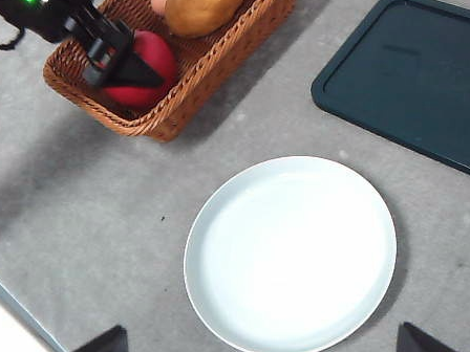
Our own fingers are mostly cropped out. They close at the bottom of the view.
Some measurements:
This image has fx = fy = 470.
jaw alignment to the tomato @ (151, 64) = Left by 112 mm, up by 51 mm
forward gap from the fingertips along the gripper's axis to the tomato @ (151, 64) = 403 mm
